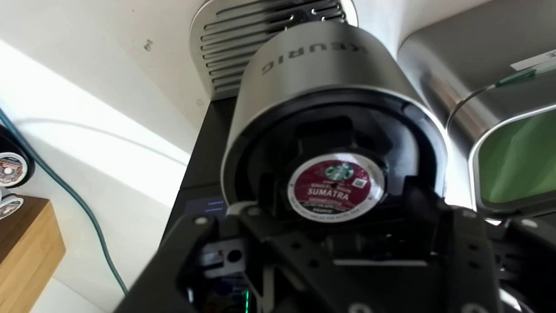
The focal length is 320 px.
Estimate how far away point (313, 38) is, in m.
0.178
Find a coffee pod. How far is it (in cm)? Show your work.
Position in the image: (332, 195)
Edges: (287, 195), (384, 179)
Apparent size = √((384 - 287)² + (195 - 179)²) = 98 px
Real size ≈ 5.1 cm
Depth = focal length × real size / apparent size = 320 × 5.1 / 98 = 16.7 cm
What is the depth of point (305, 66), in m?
0.154
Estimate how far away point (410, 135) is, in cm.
15.6
